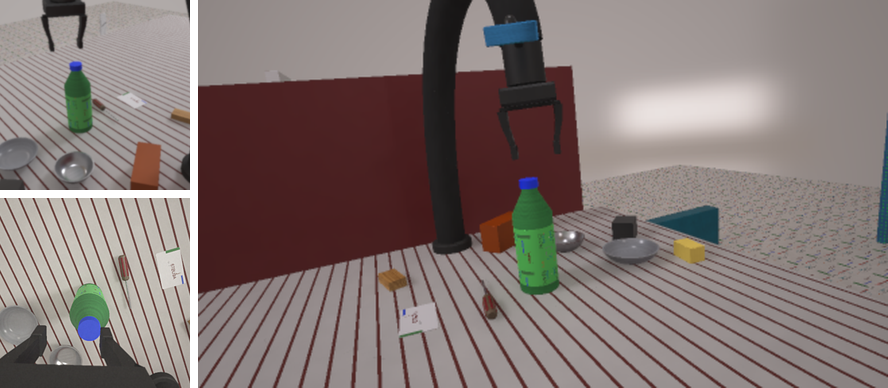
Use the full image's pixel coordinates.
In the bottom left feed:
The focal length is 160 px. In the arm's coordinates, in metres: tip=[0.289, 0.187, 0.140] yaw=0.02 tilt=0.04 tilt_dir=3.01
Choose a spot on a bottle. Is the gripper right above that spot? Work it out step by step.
Bottle: pixel (89, 310)
Spot straight below the gripper: (78, 313)
Error right in the image ≈ 0.017 m
Error up in the image ≈ 0.008 m
Image right, in the arm's axes = (cos(yaw), sin(yaw)) = (cos(0.02), sin(0.02)) = (1.000, 0.020)
Image up, in the arm's axes = (-sin(yaw), cos(yaw)) = (-0.020, 1.000)
Move = error right × image right + error up × image up = 0.017 × (1.000, 0.020) + 0.008 × (-0.020, 1.000) = (0.017, 0.008) m
New position = tip + move = (0.289, 0.187) + (0.017, 0.008) = (0.306, 0.195) m
Distance to move = √(0.017² + 0.008²) = 0.019 m
Lined up (within 0.02 m)? 0.019 < 0.02, so yes
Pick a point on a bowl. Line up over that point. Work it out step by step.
Bowl: pixel (65, 356)
Spot straight below the gripper: (78, 313)
Error right in the image ≈ -0.040 m
Error up in the image ≈ -0.175 m
Image right, in the arm's axes = (cos(yaw), sin(yaw)) = (cos(0.02), sin(0.02)) = (1.000, 0.020)
Image up, in the arm's axes = (-sin(yaw), cos(yaw)) = (-0.020, 1.000)
Move = error right × image right + error up × image up = -0.040 × (1.000, 0.020) + (-0.175) × (-0.020, 1.000) = (-0.037, -0.176) m
New position = tip + move = (0.289, 0.187) + (-0.037, -0.176) = (0.252, 0.011) m
Distance to move = √((-0.037)² + (-0.176)²) = 0.180 m
Already lined up (within 0.02 m)? 0.180 ≥ 0.02, so no
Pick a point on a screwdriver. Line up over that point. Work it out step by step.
Screwdriver: pixel (124, 273)
Spot straight below the gripper: (78, 313)
Error right in the image ≈ 0.095 m
Error up in the image ≈ 0.051 m
Image right, in the arm's axes = (cos(yaw), sin(yaw)) = (cos(0.02), sin(0.02)) = (1.000, 0.020)
Image up, in the arm's axes = (-sin(yaw), cos(yaw)) = (-0.020, 1.000)
Move = error right × image right + error up × image up = 0.095 × (1.000, 0.020) + 0.051 × (-0.020, 1.000) = (0.094, 0.053) m
New position = tip + move = (0.289, 0.187) + (0.094, 0.053) = (0.383, 0.240) m
Distance to move = √(0.094² + 0.053²) = 0.108 m
Already lined up (within 0.02 m)? 0.108 ≥ 0.02, so no
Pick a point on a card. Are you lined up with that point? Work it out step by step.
Card: pixel (170, 267)
Spot straight below the gripper: (78, 313)
Error right in the image ≈ 0.202 m
Error up in the image ≈ 0.066 m
Image right, in the arm's axes = (cos(yaw), sin(yaw)) = (cos(0.02), sin(0.02)) = (1.000, 0.020)
Image up, in the arm's axes = (-sin(yaw), cos(yaw)) = (-0.020, 1.000)
Move = error right × image right + error up × image up = 0.202 × (1.000, 0.020) + 0.066 × (-0.020, 1.000) = (0.201, 0.070) m
New position = tip + move = (0.289, 0.187) + (0.201, 0.070) = (0.490, 0.257) m
Distance to move = √(0.201² + 0.070²) = 0.213 m
Lined up (within 0.02 m)? 0.213 ≥ 0.02, so no
